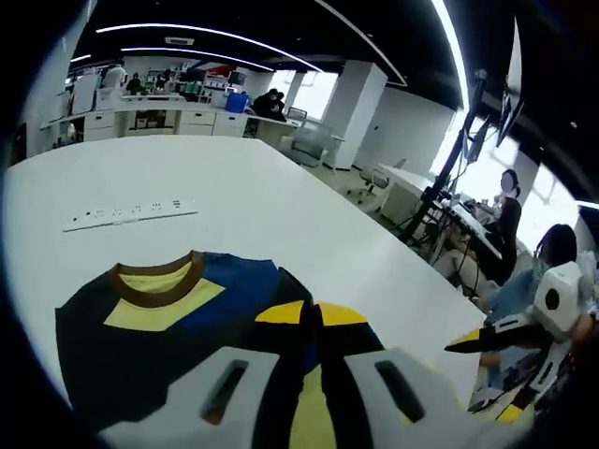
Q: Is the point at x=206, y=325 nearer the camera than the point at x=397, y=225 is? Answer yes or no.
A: Yes
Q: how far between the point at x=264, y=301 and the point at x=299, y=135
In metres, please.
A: 2.697 m
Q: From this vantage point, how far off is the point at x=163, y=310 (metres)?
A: 0.155 m
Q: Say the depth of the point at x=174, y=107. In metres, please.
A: 1.516 m
